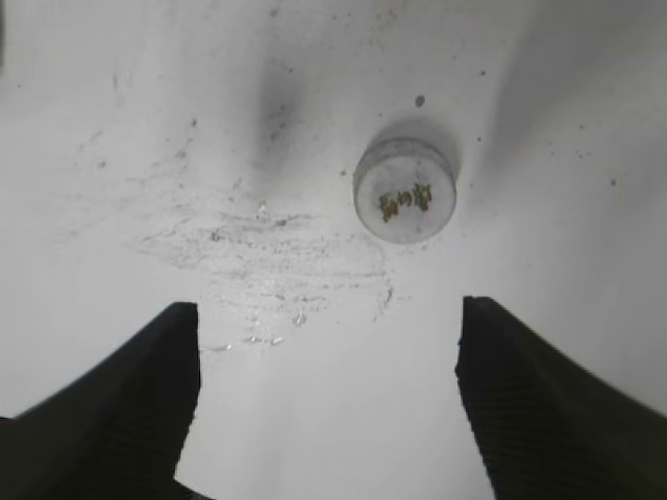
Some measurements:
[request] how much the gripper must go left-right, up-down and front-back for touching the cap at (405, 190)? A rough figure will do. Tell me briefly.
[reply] 0.02 m to the right, 0.02 m up and 0.03 m forward, relative to the hand.
